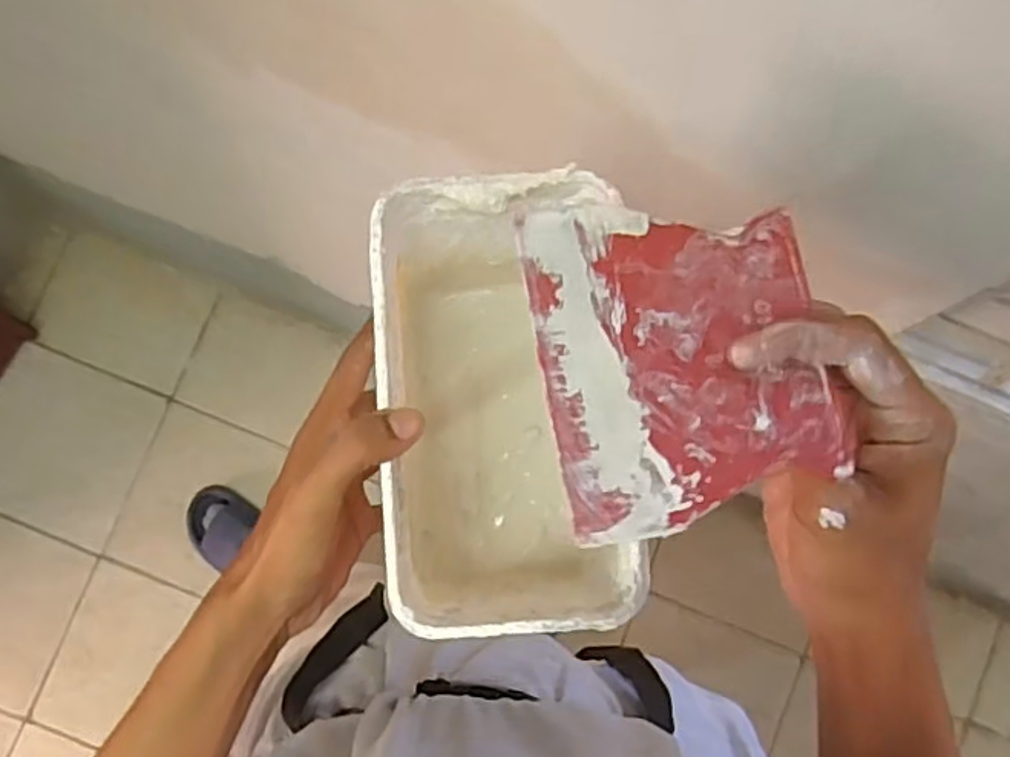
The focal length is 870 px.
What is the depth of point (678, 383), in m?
0.315
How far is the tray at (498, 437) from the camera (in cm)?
43.5
